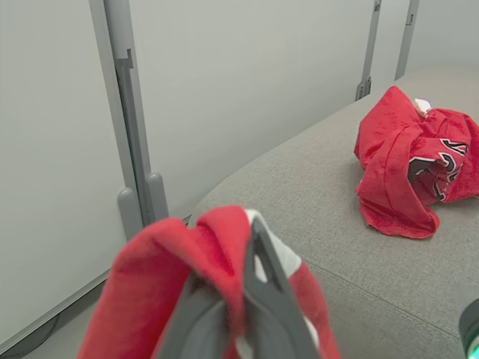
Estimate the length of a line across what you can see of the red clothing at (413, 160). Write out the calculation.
Real size ≈ 15.8 cm
Endpoints: (376, 104), (440, 201)
Size in pixels = √((440 - 376)² + (201 - 104)²) = 116 px
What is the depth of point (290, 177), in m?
0.598
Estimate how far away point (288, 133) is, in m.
1.260
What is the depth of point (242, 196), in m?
0.575
